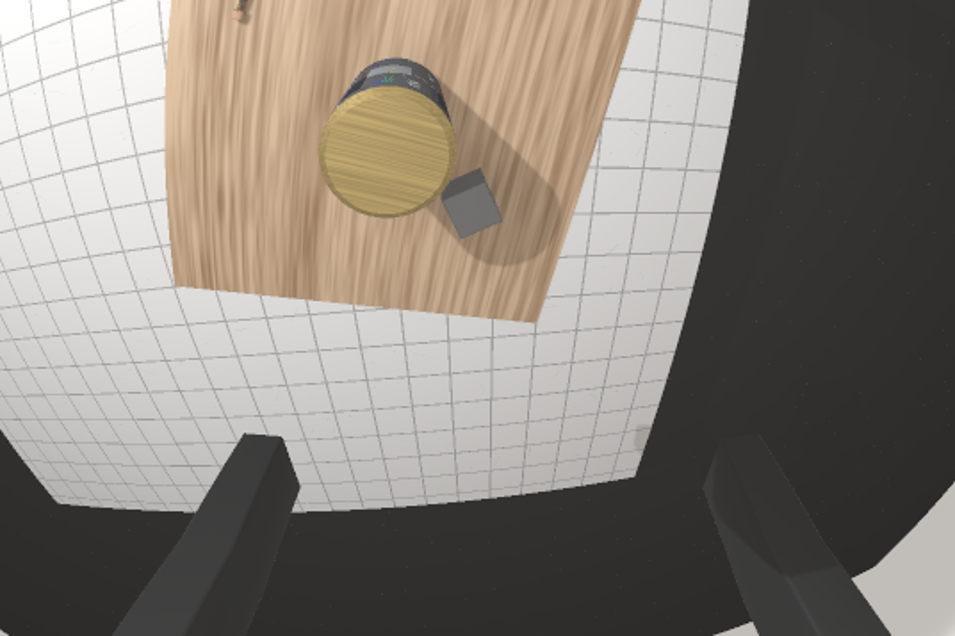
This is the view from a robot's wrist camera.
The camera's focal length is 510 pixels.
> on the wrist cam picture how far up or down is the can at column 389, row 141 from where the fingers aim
up 4.1 centimetres
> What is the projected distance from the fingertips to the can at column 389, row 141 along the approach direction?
15.6 centimetres
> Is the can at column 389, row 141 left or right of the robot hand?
left
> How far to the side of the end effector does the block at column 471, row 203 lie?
left 2.2 centimetres
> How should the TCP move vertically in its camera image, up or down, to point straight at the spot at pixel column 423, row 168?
up
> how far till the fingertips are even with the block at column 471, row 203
26.0 centimetres
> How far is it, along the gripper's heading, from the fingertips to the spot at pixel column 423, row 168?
16.0 centimetres
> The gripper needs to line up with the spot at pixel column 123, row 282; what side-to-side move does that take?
left 32.6 centimetres
